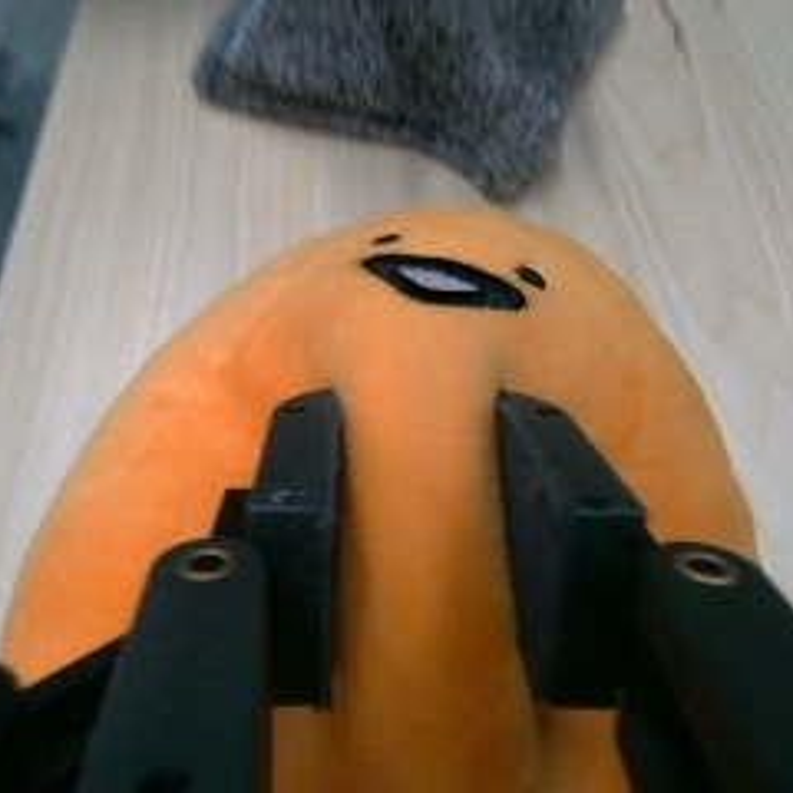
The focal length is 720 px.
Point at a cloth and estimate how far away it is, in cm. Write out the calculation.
Location: (434, 74)
Edges: (209, 100), (569, 100)
Size in the image = 569 − 209 = 360 px
Real size ≈ 13.8 cm
Distance = focal length × real size ÷ size in the image = 720 × 13.8 ÷ 360 = 27.6 cm
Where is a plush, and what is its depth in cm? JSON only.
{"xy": [434, 308], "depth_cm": 11.9}
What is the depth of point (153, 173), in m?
0.267
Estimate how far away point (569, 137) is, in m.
0.278
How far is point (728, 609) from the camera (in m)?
0.062
